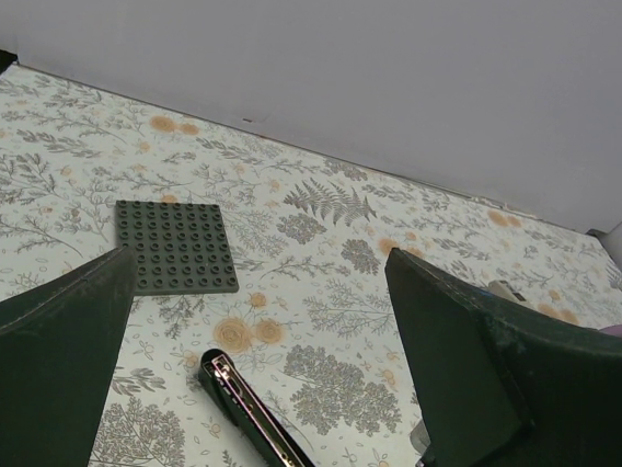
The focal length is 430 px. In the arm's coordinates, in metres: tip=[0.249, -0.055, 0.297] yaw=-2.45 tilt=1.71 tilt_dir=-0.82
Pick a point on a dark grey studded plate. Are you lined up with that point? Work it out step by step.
Dark grey studded plate: pixel (179, 241)
Spot straight below the gripper: below the picture
Gap right in the picture ~ -0.012 m
Gap up in the picture ~ 0.241 m
Picture right, in the arm's axes = (cos(yaw), sin(yaw)) = (cos(-2.45), sin(-2.45)) = (-0.770, -0.638)
Picture up, in the arm's axes = (-sin(yaw), cos(yaw)) = (0.638, -0.770)
Move = gap right * picture right + gap up * picture up = -0.012 * (-0.770, -0.638) + 0.241 * (0.638, -0.770) = (0.163, -0.178) m
Target = tip + move = (0.249, -0.055) + (0.163, -0.178) = (0.412, -0.233) m
Length of the move = sqrt(0.163**2 + (-0.178)**2) = 0.241 m
Lined up (within 0.02 m)? 0.241 >= 0.02, so no
